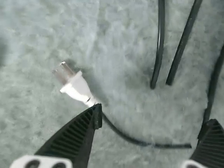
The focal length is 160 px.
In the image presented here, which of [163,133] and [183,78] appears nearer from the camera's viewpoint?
[183,78]

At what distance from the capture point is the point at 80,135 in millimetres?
95

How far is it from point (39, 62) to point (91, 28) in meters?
0.059

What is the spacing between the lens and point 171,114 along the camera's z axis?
173mm

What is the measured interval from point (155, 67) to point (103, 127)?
0.287ft

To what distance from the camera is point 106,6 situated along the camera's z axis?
131mm

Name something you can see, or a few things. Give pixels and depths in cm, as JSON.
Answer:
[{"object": "small white two-prong plug", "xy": [74, 84], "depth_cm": 14.9}]

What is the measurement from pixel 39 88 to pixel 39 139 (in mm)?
65

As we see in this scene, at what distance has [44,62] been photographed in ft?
0.486

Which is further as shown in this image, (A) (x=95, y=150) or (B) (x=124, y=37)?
(A) (x=95, y=150)

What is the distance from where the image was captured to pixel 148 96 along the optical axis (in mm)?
164

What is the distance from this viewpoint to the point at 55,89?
6.26 inches

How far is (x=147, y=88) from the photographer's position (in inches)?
6.30

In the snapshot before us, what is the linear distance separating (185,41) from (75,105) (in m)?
0.123

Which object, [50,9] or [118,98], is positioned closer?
[50,9]

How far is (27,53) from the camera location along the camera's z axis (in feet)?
0.475

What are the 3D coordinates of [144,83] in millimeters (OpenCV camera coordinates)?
(29, -1, 158)

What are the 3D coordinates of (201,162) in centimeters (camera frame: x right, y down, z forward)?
(4.1, 3.7, 7.5)
